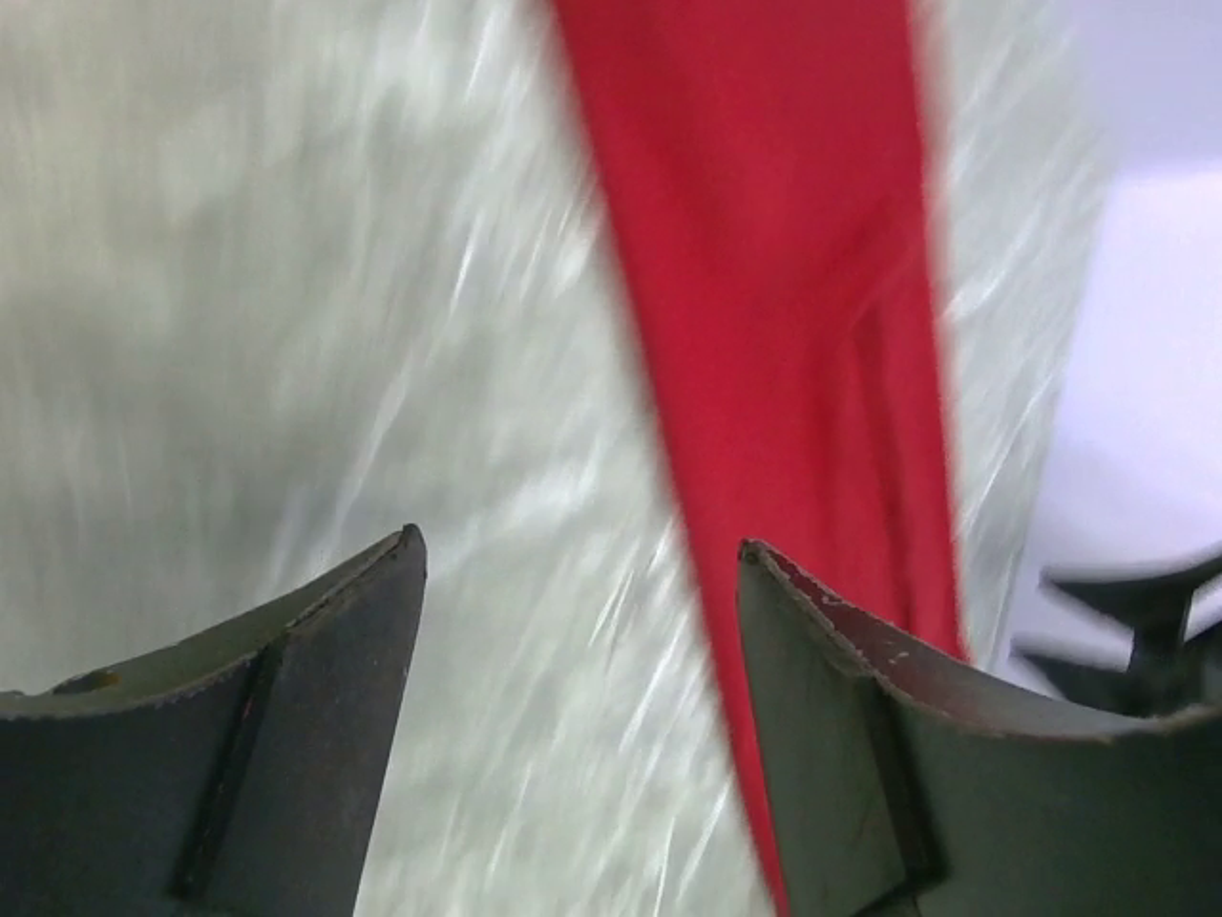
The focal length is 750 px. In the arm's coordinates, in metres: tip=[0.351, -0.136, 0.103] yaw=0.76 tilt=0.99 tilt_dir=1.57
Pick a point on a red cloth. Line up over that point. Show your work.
Red cloth: at (753, 125)
Where the gripper would land: (347, 470)
Error right in the image ≈ 0.175 m
Error up in the image ≈ 0.118 m
Image right, in the arm's axes = (cos(yaw), sin(yaw)) = (cos(0.76), sin(0.76)) = (0.725, 0.689)
Image up, in the arm's axes = (-sin(yaw), cos(yaw)) = (-0.689, 0.725)
Move = error right · image right + error up · image up = 0.175 · (0.725, 0.689) + 0.118 · (-0.689, 0.725) = (0.046, 0.206) m
New position = tip + move = (0.351, -0.136) + (0.046, 0.206) = (0.397, 0.070) m
Distance to move = √(0.046² + 0.206²) = 0.211 m
Lined up before moving (within 0.02 m)? 0.211 ≥ 0.02, so no
